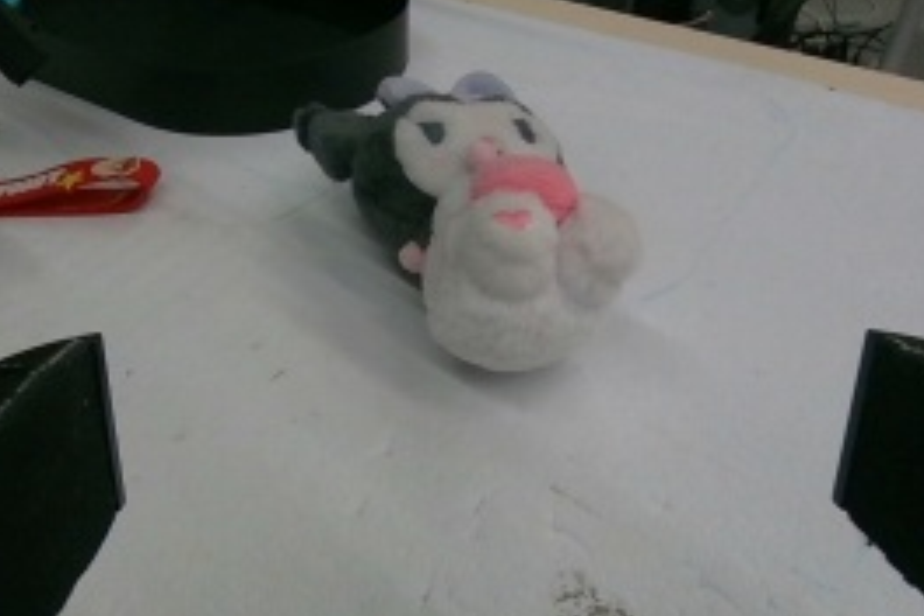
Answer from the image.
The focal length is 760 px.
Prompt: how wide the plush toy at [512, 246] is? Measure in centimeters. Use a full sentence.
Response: The true width of the plush toy at [512, 246] is 5.7 cm.

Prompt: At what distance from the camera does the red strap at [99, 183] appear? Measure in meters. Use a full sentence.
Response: Along the camera's viewing axis, the red strap at [99, 183] is 0.277 m out.

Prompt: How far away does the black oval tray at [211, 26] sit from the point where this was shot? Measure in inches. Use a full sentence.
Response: The camera sees the black oval tray at [211, 26] at a depth of 16.4 in.

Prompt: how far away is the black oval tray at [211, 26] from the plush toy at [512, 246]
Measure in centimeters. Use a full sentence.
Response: Measured point to point, the plush toy at [512, 246] and the black oval tray at [211, 26] are 30.9 cm apart.

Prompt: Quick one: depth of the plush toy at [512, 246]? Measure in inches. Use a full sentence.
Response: Looking through the camera, the plush toy at [512, 246] is about 7.0 in away.

